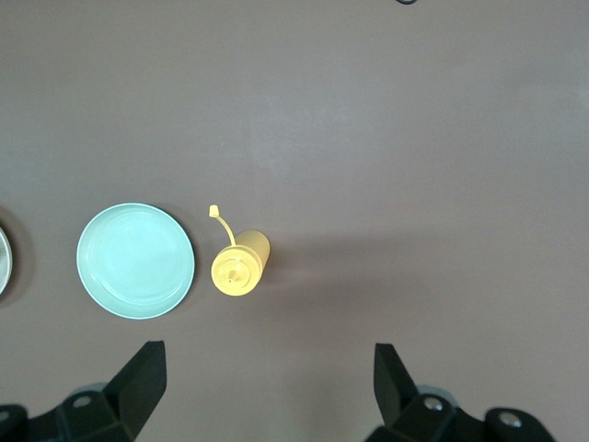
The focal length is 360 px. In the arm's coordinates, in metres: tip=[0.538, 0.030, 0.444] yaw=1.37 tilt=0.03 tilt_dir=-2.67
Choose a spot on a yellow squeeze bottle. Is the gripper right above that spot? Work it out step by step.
Yellow squeeze bottle: at (240, 267)
Spot straight below the gripper: (292, 233)
Offset right in the picture ≈ -0.060 m
Offset up in the picture ≈ -0.019 m
Picture right, in the arm's axes = (cos(yaw), sin(yaw)) = (cos(1.37), sin(1.37)) = (0.199, 0.980)
Picture up, in the arm's axes = (-sin(yaw), cos(yaw)) = (-0.980, 0.199)
Move = offset right · picture right + offset up · picture up = -0.060 · (0.199, 0.980) + (-0.019) · (-0.980, 0.199) = (0.007, -0.063) m
Goal = tip + move = (0.538, 0.030) + (0.007, -0.063) = (0.545, -0.033) m
Distance to move = √(0.007² + (-0.063)²) = 0.063 m
Lined up (within 0.02 m)? 0.063 ≥ 0.02, so no
